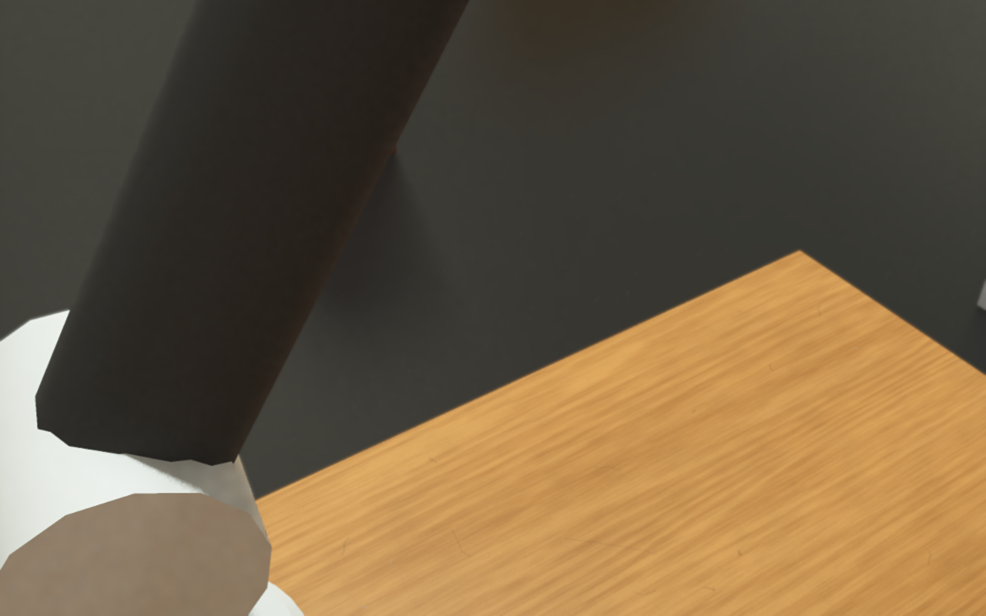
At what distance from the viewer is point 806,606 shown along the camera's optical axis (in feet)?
1.25

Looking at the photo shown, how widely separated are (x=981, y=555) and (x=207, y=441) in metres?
0.29

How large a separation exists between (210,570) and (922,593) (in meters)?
0.25

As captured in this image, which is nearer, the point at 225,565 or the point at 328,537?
the point at 225,565

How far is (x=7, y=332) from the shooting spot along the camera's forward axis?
6.105 ft

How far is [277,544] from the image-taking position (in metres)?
0.40

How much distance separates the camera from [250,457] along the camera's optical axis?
64.27 inches

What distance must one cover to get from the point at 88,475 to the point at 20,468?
19 mm

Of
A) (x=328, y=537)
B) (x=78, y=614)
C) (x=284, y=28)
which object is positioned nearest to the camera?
(x=284, y=28)

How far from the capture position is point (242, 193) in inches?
8.43

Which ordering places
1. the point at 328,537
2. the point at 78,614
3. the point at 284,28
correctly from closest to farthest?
the point at 284,28, the point at 78,614, the point at 328,537

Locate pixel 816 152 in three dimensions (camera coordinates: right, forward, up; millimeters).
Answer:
(668, 2281, 321)

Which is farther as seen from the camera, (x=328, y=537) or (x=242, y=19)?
(x=328, y=537)

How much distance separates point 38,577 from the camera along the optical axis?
0.767 ft

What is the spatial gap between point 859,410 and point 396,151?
190.2 centimetres

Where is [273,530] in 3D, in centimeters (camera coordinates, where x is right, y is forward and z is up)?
(-8.1, 40.9, -8.3)

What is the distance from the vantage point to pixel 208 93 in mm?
210

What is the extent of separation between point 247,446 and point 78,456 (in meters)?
1.45

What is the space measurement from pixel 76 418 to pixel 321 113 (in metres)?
0.09

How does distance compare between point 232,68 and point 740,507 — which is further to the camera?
point 740,507

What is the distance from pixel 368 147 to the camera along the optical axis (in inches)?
8.62

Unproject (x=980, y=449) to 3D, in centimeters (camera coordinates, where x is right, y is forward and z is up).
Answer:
(19.3, 43.7, -5.6)

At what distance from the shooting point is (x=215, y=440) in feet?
0.81
